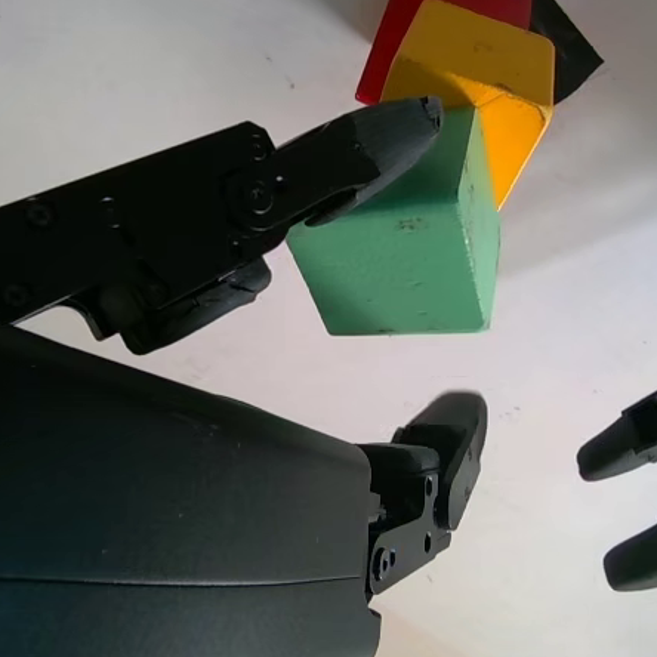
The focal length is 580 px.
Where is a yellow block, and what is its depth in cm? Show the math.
Location: (459, 55)
Opposite edges: (395, 59), (542, 132)
Size in pixels = √((542 - 395)² + (132 - 59)²) = 164 px
Real size ≈ 4.6 cm
Depth = focal length · real size / size in pixels = 580 · 4.6 / 164 = 16.3 cm
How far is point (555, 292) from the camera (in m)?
0.324
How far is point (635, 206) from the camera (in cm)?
27.5
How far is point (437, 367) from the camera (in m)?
0.391
